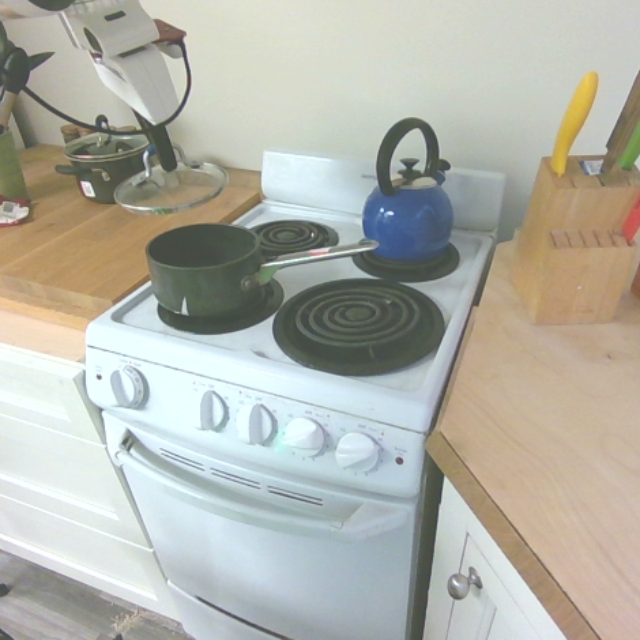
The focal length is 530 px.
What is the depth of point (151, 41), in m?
0.575
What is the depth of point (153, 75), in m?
0.577
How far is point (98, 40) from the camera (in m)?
0.545
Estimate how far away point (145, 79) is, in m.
0.574
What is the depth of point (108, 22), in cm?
55.2
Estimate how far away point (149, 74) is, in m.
0.575
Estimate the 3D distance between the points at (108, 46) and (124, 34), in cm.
2.1
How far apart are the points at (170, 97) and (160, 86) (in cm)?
1.6
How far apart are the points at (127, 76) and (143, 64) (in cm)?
2.2
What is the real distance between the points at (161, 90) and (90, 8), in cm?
10.3
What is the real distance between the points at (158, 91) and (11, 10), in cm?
14.4
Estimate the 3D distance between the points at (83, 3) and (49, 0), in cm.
7.8
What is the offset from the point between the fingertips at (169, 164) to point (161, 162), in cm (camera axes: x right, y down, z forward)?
-0.6, 0.3, -1.6
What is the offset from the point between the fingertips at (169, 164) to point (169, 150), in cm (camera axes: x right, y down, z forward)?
0.8, -1.2, -2.1
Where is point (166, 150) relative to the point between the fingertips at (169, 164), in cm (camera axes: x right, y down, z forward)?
0.5, -1.2, -2.4
